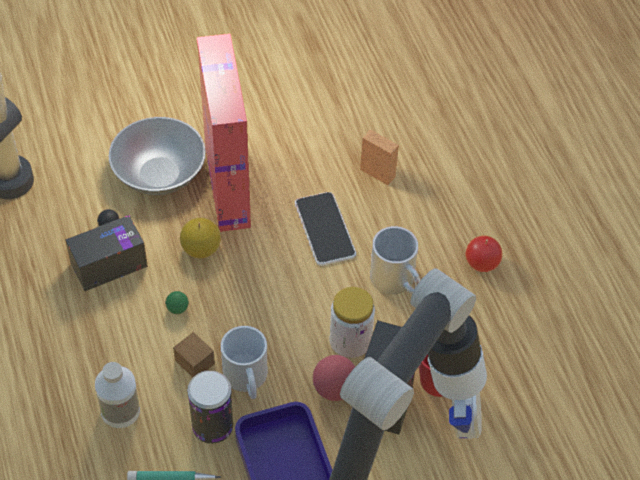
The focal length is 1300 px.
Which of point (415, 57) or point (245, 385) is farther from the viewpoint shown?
point (415, 57)

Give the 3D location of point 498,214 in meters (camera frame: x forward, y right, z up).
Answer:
(2.347, 0.322, 0.046)

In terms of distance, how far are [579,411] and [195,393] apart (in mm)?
626

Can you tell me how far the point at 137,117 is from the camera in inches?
97.10

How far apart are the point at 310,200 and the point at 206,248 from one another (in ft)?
0.746

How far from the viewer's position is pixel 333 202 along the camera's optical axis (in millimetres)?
2345

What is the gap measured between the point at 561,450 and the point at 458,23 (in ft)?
3.163

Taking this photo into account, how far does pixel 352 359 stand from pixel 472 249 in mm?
287

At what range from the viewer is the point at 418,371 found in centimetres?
214.8

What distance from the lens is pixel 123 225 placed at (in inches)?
87.54

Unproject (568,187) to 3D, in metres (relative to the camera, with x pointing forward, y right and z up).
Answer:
(2.388, 0.456, 0.096)

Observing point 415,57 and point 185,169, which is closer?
point 185,169

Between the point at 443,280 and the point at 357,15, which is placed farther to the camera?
the point at 357,15

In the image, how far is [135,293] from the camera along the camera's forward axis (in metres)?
2.228

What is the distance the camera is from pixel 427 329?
161.9 centimetres

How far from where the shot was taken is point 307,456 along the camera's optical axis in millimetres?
2048

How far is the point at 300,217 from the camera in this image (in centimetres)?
232.4
